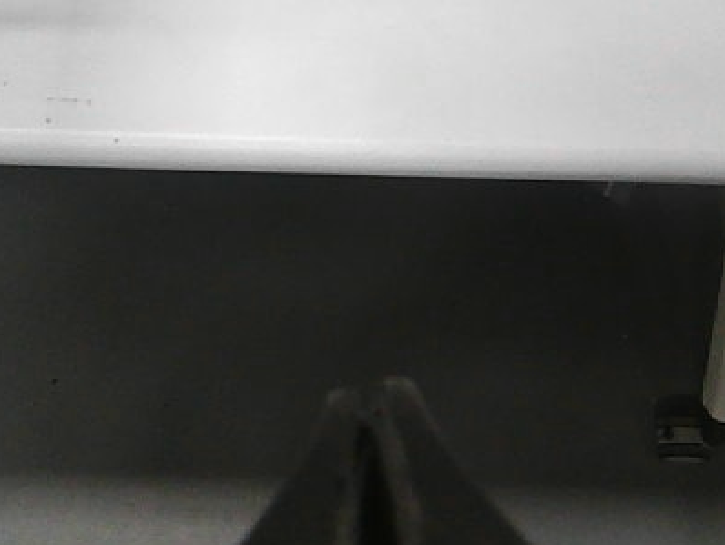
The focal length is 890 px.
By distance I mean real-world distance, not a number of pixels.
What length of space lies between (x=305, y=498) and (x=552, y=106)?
0.344 meters

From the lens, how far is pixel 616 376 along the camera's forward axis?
1141 mm

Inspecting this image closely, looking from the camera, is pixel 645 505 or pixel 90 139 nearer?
pixel 90 139

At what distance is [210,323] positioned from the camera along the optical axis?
3.808ft

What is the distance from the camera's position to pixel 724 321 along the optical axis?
96.6 centimetres

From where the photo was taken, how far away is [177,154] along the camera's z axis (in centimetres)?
39.7

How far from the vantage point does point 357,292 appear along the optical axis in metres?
1.174

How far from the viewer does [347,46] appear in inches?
16.24

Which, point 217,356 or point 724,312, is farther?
point 217,356

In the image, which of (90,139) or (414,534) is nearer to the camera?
(414,534)

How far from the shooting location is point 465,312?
1.167 metres

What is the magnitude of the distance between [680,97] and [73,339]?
36.22 inches

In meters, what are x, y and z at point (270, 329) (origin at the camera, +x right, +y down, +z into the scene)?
(-0.118, 0.072, 1.159)

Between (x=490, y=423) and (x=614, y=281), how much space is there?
252mm

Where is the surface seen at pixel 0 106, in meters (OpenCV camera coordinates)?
(-0.162, -0.074, 0.399)

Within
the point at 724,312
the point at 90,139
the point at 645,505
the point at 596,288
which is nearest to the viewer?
the point at 90,139

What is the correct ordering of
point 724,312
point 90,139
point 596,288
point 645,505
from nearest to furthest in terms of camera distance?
1. point 90,139
2. point 724,312
3. point 645,505
4. point 596,288

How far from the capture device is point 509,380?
3.738ft

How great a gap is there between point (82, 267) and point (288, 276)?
270 millimetres

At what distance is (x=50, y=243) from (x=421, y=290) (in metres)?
0.496

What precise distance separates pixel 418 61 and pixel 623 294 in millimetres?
838

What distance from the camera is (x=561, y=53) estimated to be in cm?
41.2

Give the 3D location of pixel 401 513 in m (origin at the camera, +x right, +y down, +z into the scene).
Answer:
(0.004, 0.022, 0.084)
